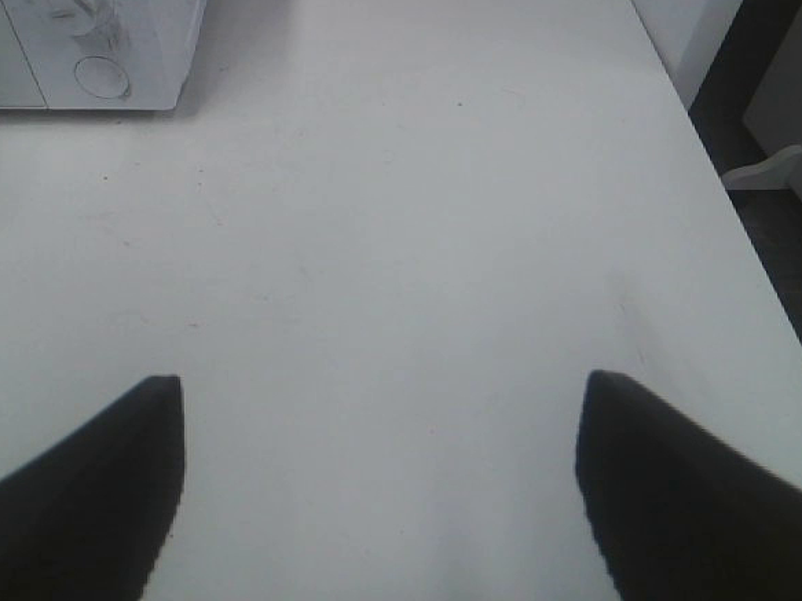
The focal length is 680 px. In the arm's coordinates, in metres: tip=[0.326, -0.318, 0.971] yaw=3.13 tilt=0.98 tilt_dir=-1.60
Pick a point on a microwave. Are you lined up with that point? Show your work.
Microwave: at (149, 24)
Spot straight below the gripper: below the image
Gap right in the image ≈ -0.141 m
Gap up in the image ≈ 0.337 m
Image right, in the arm's axes = (cos(yaw), sin(yaw)) = (cos(3.13), sin(3.13)) = (-1.000, 0.012)
Image up, in the arm's axes = (-sin(yaw), cos(yaw)) = (-0.012, -1.000)
Move = gap right × image right + gap up × image up = -0.141 × (-1.000, 0.012) + 0.337 × (-0.012, -1.000) = (0.137, -0.339) m
Goal = tip + move = (0.326, -0.318) + (0.137, -0.339) = (0.463, -0.657) m
Distance to move = √(0.137² + (-0.339)²) = 0.366 m
Lined up (within 0.02 m)? 0.366 ≥ 0.02, so no
